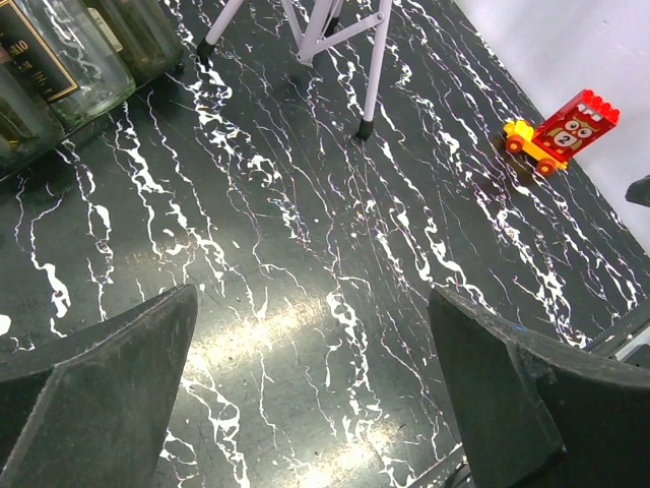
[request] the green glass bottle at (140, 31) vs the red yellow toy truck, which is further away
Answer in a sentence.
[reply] The red yellow toy truck is further away.
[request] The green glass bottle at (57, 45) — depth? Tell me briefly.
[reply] About 35.2 cm.
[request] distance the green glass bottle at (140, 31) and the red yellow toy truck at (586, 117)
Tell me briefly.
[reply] Around 60.0 cm, point to point.
